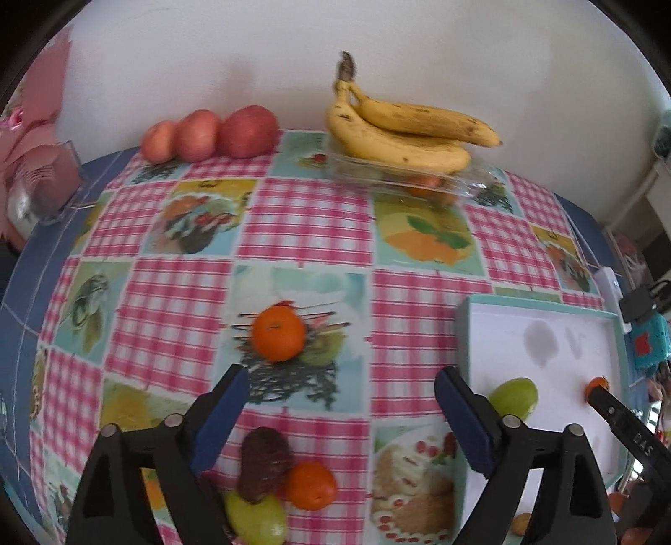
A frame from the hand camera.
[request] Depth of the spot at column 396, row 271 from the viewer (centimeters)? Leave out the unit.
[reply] 22.2
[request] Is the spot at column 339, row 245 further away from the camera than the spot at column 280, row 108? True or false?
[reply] false
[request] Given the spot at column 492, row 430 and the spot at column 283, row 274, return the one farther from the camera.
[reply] spot at column 283, row 274
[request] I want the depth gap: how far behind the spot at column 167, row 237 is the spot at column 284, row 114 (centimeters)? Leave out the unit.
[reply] 8.9
